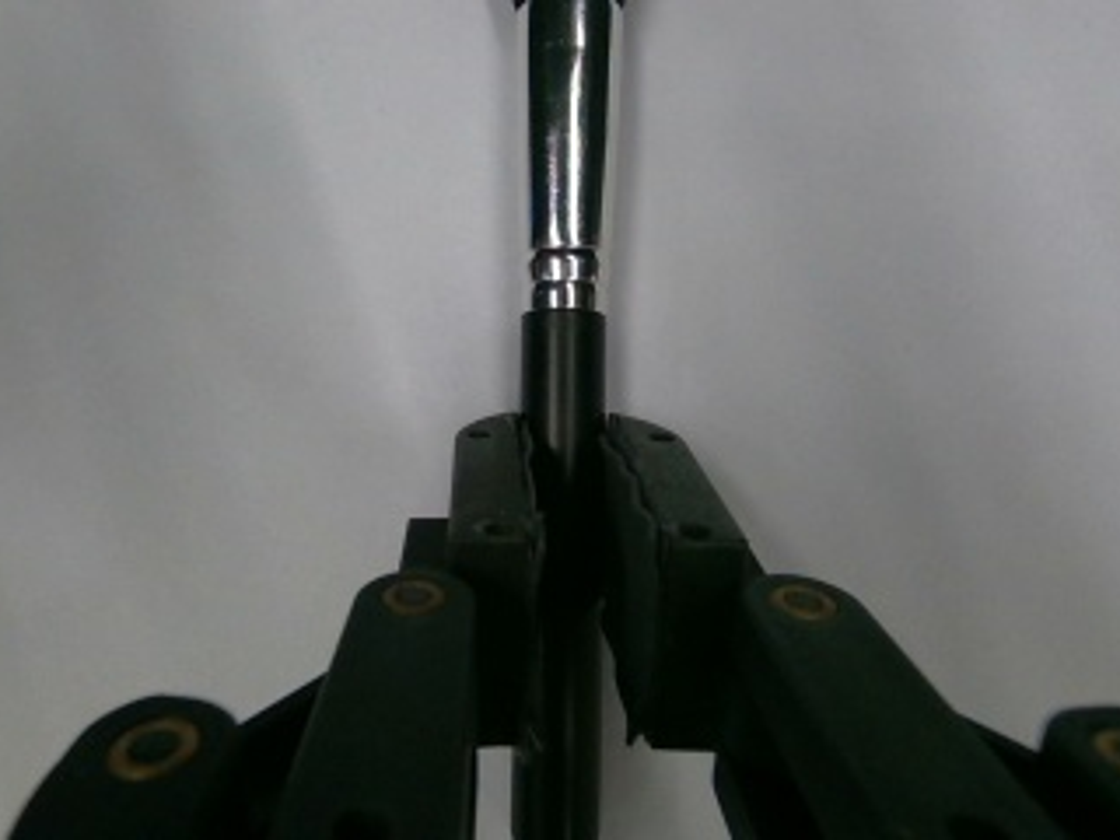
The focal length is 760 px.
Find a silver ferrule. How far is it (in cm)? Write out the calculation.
Pixel: (572, 260)
Edges: (530, 154), (610, 154)
Apparent size = 610 - 530 = 80 px
Real size ≈ 1.0 cm
Distance = focal length · real size / apparent size = 760 · 1.0 / 80 = 9.5 cm
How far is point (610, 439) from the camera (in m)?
0.092
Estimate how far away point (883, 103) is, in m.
0.118
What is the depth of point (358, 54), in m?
0.124
